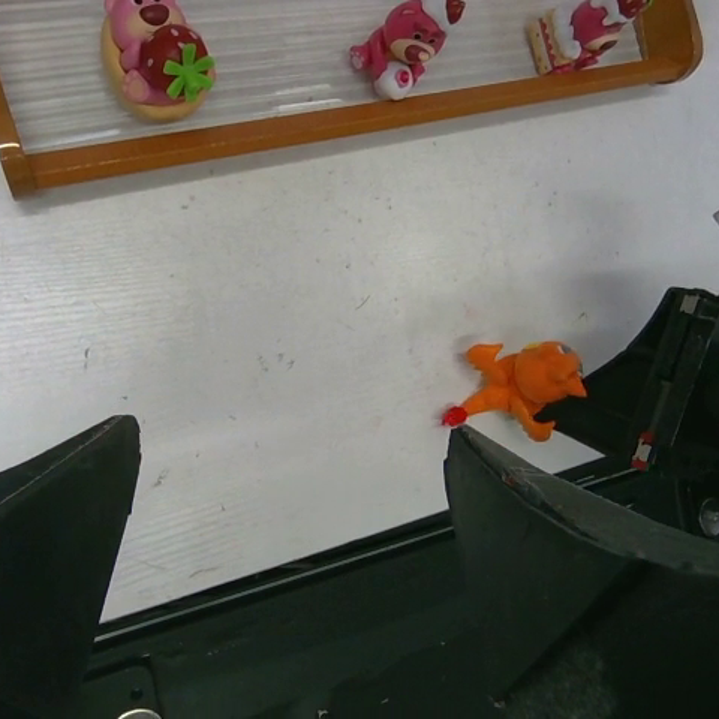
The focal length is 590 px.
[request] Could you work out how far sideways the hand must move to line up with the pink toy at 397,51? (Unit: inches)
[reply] Should be 2.0in right.
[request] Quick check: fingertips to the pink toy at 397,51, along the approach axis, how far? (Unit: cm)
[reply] 27.3cm along the approach axis.
